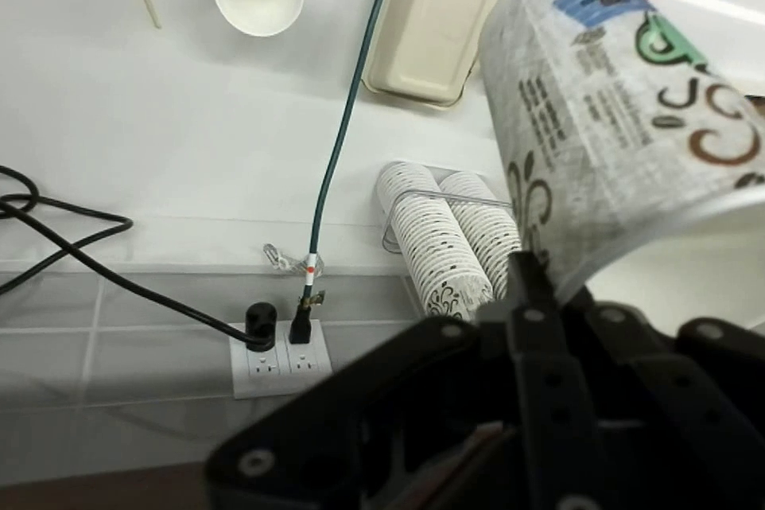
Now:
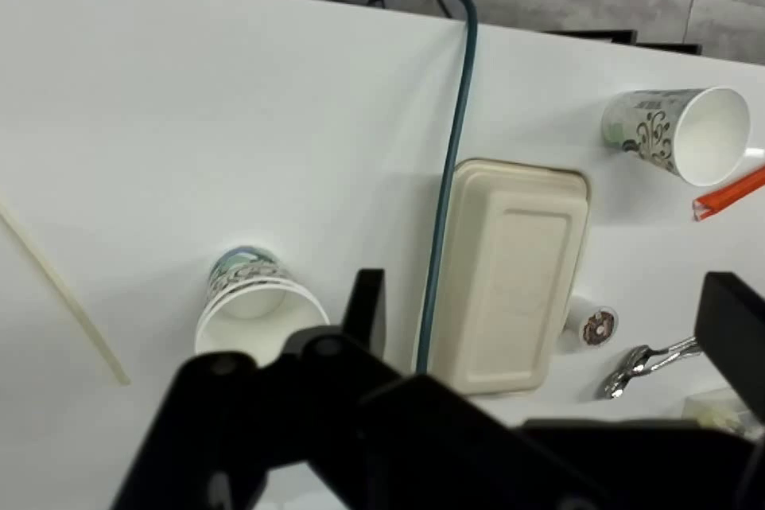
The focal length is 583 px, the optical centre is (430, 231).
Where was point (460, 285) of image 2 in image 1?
[404, 2]
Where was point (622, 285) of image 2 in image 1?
hidden
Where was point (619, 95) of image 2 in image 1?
out of view
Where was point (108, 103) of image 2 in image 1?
out of view
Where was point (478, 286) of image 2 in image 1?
[417, 5]
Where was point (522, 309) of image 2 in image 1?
[448, 34]
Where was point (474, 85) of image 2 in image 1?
out of view
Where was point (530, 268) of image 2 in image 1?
[459, 1]
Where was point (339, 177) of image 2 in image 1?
out of view
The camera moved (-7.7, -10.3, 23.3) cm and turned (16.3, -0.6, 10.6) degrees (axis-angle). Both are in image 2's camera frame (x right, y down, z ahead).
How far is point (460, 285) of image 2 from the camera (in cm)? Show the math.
Same point in image 1: (404, 2)
Lens distortion: small
Without the rotation = (404, 2) rotated by (-16.3, 0.6, -10.6) degrees = (387, 185)
Shift in y = 185 - 285 = -100 px
Pixels from centre = 185 - 231 = -46 px
Depth = (focal length * move down - pixels from centre * move ahead) / shift = (583 * (-10.3) - (-46) * 23.3) / (-100) = (-6004.9 - (-1071.8)) / (-100) = -4933.1 / (-100) = 49.3 cm
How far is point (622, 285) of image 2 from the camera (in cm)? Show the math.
Same point in image 1: hidden, so can't triangulate
Depth: about 66.1 cm
